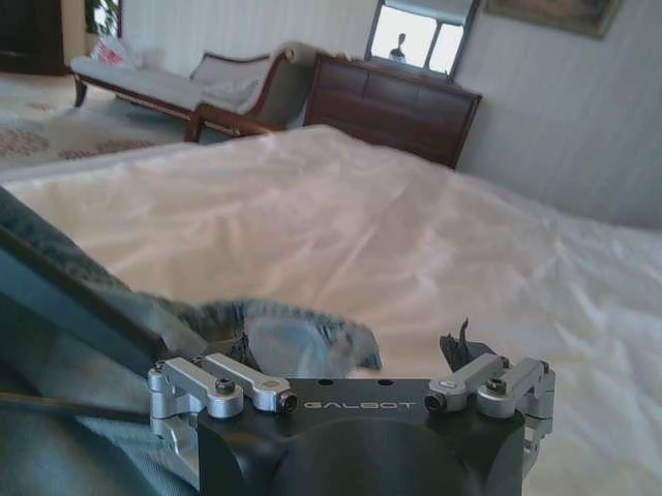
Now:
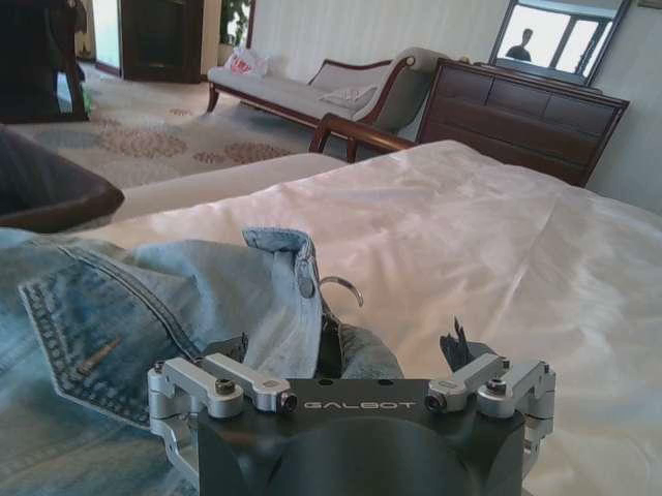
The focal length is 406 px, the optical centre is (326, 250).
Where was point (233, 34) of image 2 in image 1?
[101, 23]
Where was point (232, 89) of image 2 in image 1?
[101, 81]
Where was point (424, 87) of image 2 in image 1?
[306, 81]
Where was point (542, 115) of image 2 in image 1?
[413, 107]
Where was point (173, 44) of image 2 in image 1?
[25, 30]
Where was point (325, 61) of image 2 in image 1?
[205, 54]
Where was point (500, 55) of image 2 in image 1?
[374, 52]
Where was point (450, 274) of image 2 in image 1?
[299, 237]
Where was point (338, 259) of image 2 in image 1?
[179, 229]
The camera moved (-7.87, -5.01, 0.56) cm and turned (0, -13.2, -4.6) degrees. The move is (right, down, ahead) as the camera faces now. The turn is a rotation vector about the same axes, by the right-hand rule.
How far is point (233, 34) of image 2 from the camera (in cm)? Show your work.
Match in image 1: (101, 23)
Lens distortion: small
With the camera's turn undone = (101, 23) rotated by (0, 13.2, 4.6) degrees = (228, 30)
Disparity in x = 228 − 233 = -5 px, too small to triangulate
Depth ≈ 486.8 cm
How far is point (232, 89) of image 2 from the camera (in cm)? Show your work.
Match in image 1: (101, 81)
Lens distortion: small
With the camera's turn undone = (101, 81) rotated by (0, 13.2, 4.6) degrees = (224, 83)
Disparity in x = 224 − 232 = -8 px, too small to triangulate
Depth ≈ 345.7 cm
